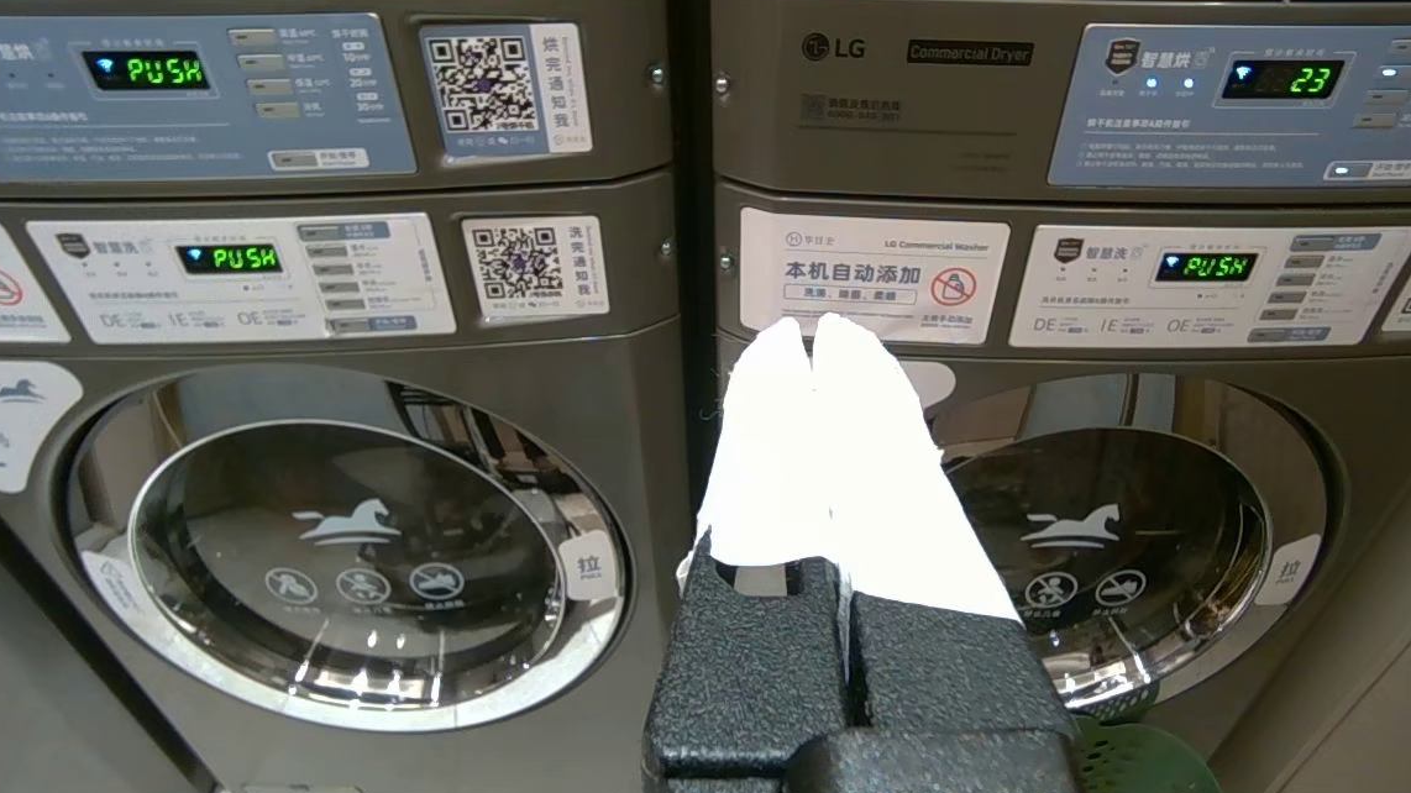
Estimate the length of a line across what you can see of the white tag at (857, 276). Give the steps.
Physical size ~ 18.8 cm
Endpoints: (740, 270), (997, 285)
Size in the image = sqrt((997 - 740)**2 + (285 - 270)**2) = 257 px
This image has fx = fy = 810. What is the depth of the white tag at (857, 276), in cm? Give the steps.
Distance from the camera = focal length * physical size / size in the image = 810 * 18.8 / 257 = 59.3 cm
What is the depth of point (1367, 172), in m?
0.533
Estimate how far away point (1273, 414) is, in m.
0.680
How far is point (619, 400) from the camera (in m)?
0.697
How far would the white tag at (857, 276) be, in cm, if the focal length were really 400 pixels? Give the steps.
Distance from the camera = focal length * physical size / size in the image = 400 * 18.8 / 257 = 29.3 cm
